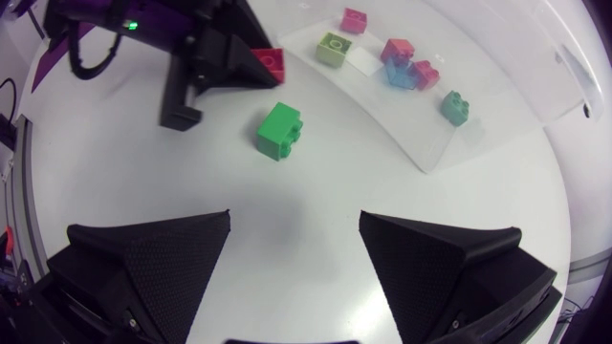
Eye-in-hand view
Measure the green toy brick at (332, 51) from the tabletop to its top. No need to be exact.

Approximately 26 mm.

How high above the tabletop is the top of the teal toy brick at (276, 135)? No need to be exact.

Approximately 31 mm.

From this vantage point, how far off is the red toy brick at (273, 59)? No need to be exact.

Approximately 189 mm.

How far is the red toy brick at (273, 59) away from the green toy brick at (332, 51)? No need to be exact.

Approximately 61 mm.

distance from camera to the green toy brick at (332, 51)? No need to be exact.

Approximately 199 mm.

